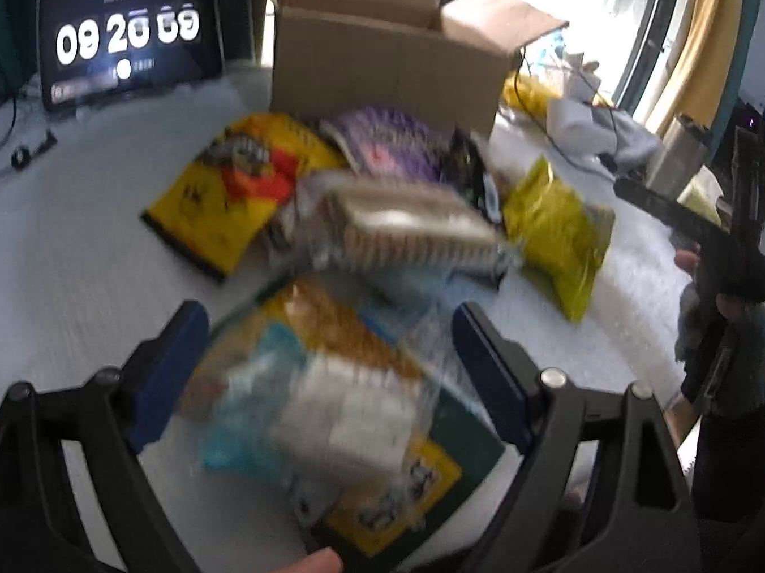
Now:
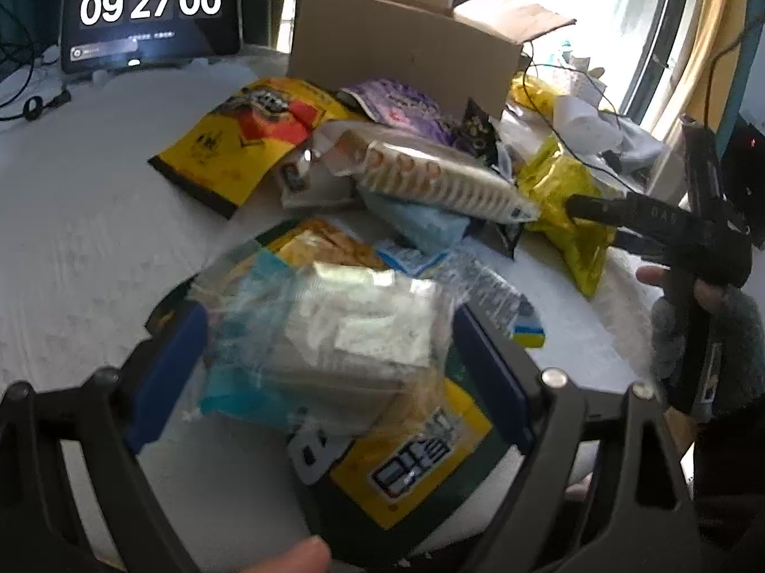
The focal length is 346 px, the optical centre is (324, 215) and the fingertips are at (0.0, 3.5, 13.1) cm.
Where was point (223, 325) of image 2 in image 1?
[223, 403]
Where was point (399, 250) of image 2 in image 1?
[381, 308]
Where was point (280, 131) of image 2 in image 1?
[263, 189]
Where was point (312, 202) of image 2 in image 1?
[297, 260]
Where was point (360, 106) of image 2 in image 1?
[343, 150]
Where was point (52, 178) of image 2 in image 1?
[48, 238]
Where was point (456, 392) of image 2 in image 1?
[430, 448]
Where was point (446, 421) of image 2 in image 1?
[421, 472]
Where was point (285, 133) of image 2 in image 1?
[268, 190]
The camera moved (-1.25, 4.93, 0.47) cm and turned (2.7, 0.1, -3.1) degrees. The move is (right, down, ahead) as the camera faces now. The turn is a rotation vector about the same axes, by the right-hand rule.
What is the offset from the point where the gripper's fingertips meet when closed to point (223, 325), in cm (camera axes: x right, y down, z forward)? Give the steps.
Match in image 1: (223, 403)
Lens distortion: too large to triangulate
Depth ≈ 11.2 cm
Right of the camera ≈ -3.5 cm
Down from the camera ≈ 3.8 cm
From the fingertips = (right, down, depth) - fingertips = (-3.5, 3.8, 11.2) - (0.0, 3.5, 13.1) = (-3.5, 0.3, -1.9) cm
Between the fingers? maybe
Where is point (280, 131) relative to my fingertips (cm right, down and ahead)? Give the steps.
Match in image 1: (263, 189)
Lens distortion: small
Without the rotation = (263, 189) rotated by (-2.7, -0.1, 3.1) degrees = (264, 202)
Parallax in y = 202 - 131 = 71 px
Pixels from centre = 202 - 215 = -13 px
Depth = (focal length × move down - pixels from centre × move ahead) / parallax = (346 × 4.93 - (-13) × 0.47) / 71 = (1705.78 - (-6.11)) / 71 = 1711.89 / 71 = 24.1 cm
Right of the camera = (x - centre x) × depth / focal length = (280 - 324) × 24.1 / 346 = -3.1 cm
Down from the camera = (y - centre y) × depth / focal length = (131 - 215) × 24.1 / 346 = -5.9 cm
From the fingertips = (right, down, depth) - fingertips = (-3.1, -5.9, 24.1) - (0.0, 3.5, 13.1) = (-3.1, -9.4, 11.0) cm
Between the fingers? no
